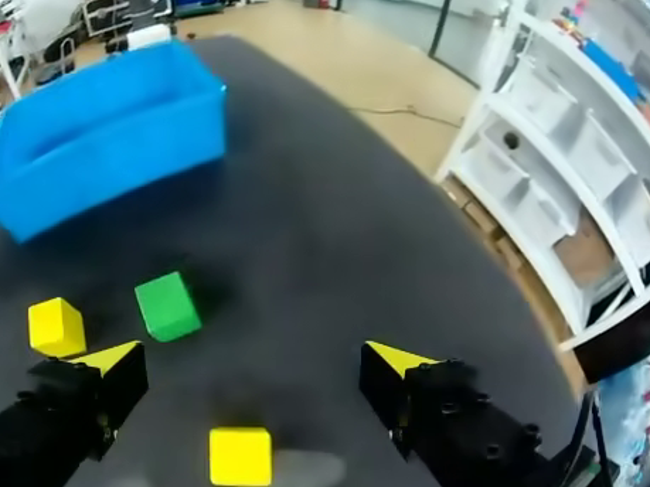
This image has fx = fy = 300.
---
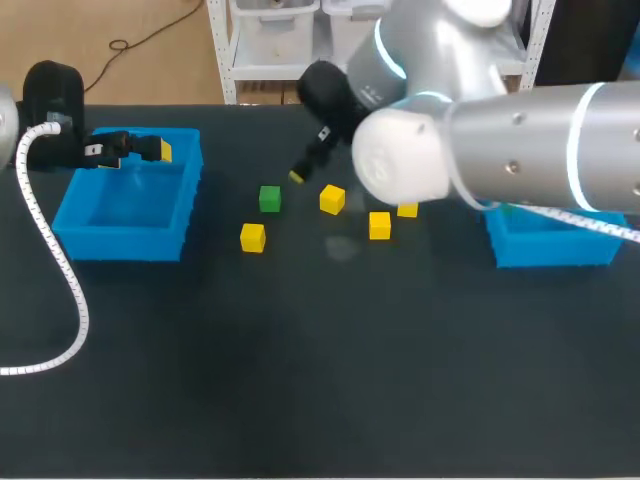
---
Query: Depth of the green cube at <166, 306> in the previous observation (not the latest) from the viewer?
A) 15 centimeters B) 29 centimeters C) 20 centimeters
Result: A
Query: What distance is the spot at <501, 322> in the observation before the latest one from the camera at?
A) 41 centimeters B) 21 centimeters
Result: B
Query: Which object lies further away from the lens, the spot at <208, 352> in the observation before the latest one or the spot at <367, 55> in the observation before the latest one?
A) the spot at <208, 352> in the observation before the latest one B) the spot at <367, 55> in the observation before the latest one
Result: B
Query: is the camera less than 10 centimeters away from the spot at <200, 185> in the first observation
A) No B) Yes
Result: A
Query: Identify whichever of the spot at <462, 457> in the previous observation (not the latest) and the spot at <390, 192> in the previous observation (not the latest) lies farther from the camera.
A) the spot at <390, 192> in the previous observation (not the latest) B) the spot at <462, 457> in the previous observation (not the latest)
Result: A
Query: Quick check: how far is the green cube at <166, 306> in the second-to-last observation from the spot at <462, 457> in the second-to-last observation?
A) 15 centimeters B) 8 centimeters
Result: A
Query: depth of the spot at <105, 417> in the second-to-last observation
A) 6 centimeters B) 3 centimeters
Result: A
